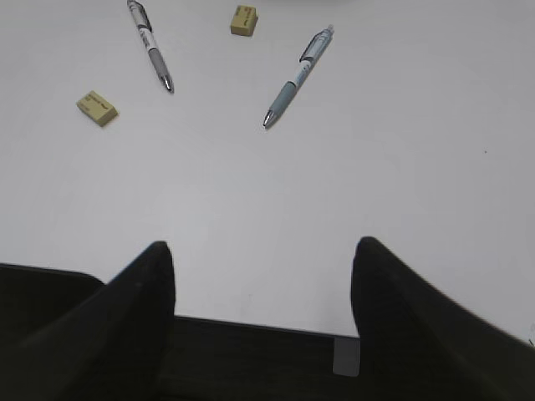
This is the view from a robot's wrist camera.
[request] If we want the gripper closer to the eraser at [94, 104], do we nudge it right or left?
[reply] left
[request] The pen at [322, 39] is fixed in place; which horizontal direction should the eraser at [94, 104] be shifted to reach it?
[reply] right
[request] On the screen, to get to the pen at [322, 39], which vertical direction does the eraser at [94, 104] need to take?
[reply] up
